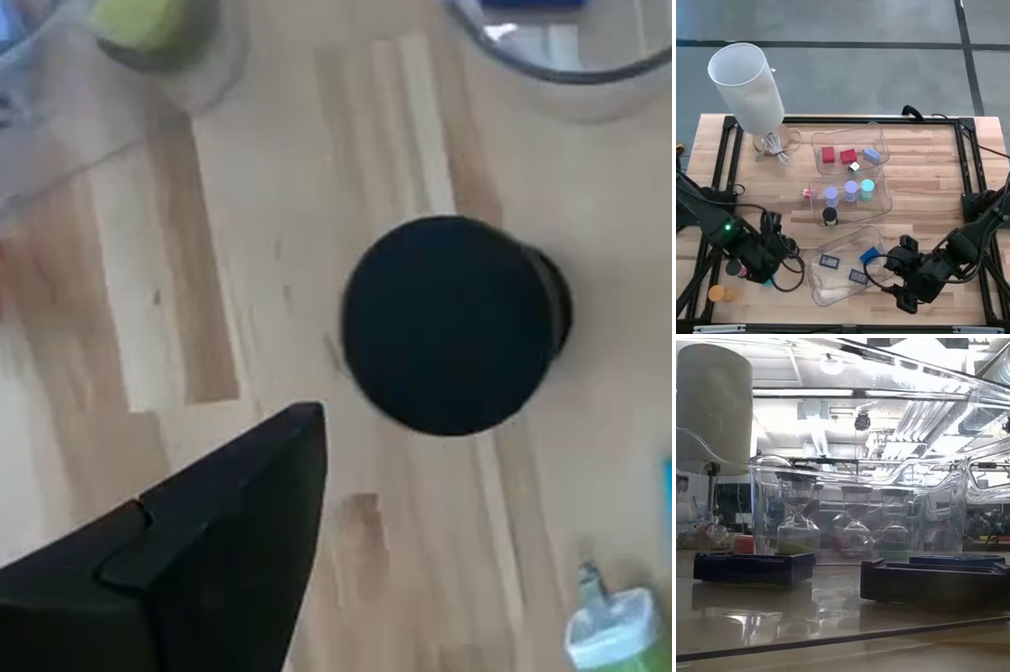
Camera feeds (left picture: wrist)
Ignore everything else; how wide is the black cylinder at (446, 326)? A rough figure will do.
45 mm

